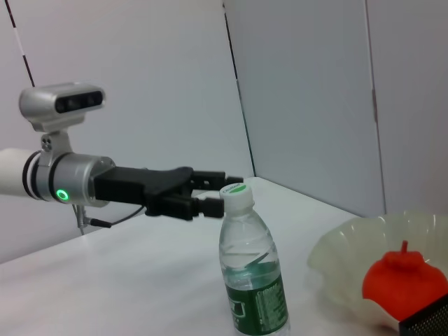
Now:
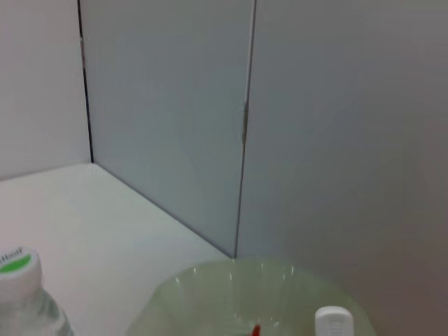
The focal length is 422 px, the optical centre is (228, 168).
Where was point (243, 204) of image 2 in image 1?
[385, 175]
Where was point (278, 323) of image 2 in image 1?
[429, 259]
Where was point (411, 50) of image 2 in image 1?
out of view
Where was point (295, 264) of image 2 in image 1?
[439, 214]
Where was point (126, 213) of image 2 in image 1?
[289, 205]
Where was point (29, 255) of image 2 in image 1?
[244, 185]
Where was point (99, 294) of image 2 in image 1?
[280, 254]
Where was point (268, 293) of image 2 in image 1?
[418, 238]
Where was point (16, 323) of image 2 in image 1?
[242, 226]
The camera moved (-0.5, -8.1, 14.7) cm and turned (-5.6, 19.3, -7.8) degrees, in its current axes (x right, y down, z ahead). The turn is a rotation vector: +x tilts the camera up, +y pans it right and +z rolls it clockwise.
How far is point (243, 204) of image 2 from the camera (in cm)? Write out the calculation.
Match in image 1: (385, 175)
Lens distortion: small
Without the rotation = (385, 175) rotated by (5.6, -19.3, 7.8) degrees = (237, 145)
Shift in y = 145 - 204 = -59 px
Pixels from centre = 145 - 168 = -23 px
Depth = (focal length · move down - pixels from centre · move ahead) / shift = (422 · (-8.1) - (-23) · 14.7) / (-59) = (-3418.2 - (-338.1)) / (-59) = -3080.1 / (-59) = 52.2 cm
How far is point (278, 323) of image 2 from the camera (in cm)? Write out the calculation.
Match in image 1: (429, 259)
Lens distortion: small
Without the rotation = (429, 259) rotated by (5.6, -19.3, 7.8) degrees = (262, 225)
Shift in y = 225 - 323 = -98 px
Pixels from centre = 225 - 168 = 57 px
Depth = (focal length · move down - pixels from centre · move ahead) / shift = (422 · (-8.1) - 57 · 14.7) / (-98) = (-3418.2 - 837.9) / (-98) = -4256.1 / (-98) = 43.4 cm
